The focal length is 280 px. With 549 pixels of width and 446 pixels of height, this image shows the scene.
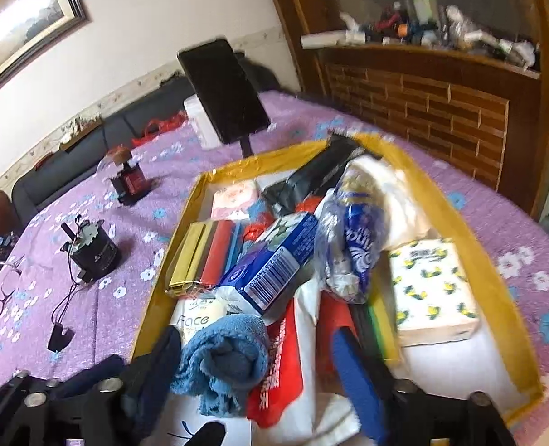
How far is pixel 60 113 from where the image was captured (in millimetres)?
1321

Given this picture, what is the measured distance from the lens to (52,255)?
404 millimetres

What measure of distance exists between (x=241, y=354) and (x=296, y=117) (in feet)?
1.516

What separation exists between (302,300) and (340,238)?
4.2 cm

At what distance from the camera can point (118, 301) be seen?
10.39 inches

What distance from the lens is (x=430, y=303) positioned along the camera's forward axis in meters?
0.143

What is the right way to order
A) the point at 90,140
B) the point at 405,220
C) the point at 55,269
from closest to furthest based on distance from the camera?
the point at 405,220 → the point at 55,269 → the point at 90,140

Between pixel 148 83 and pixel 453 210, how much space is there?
6.085 ft

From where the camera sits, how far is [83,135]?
1.304 metres

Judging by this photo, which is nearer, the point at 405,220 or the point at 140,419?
the point at 140,419

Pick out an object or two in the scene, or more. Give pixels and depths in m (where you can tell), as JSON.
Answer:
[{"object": "blue towel", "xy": [224, 360], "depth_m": 0.128}, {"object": "blue tissue pack", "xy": [274, 256], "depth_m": 0.160}, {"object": "red-white bag", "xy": [283, 369], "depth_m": 0.120}, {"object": "crinkly blue-white wrapped pack", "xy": [356, 233], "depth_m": 0.161}, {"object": "yellow box", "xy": [505, 306]}, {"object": "lemon-print tissue pack", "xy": [433, 292], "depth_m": 0.148}]

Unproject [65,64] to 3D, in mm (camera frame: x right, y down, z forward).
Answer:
(-1283, -1079, 1185)

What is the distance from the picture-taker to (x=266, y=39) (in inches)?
64.51

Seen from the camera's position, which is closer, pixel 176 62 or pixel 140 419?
pixel 140 419

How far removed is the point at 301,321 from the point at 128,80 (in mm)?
1885

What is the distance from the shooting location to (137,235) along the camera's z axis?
0.339 m

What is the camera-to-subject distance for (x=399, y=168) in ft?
0.887

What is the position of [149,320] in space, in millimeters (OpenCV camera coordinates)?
(-91, 69, 179)
